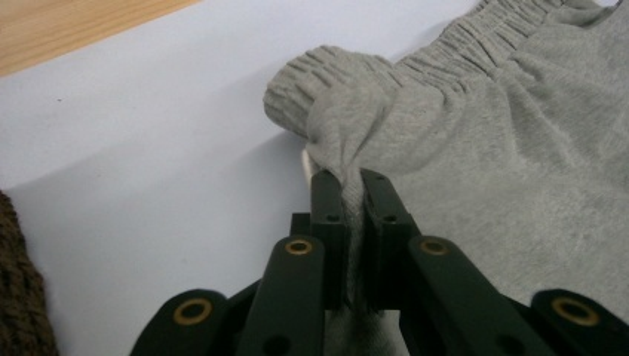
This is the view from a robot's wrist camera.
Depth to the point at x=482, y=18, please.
8.9 inches.
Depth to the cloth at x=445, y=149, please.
7.3 inches.
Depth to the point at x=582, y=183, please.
7.3 inches.
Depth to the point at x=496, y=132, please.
7.6 inches.
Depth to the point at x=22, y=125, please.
7.2 inches.
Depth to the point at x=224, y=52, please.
8.6 inches.
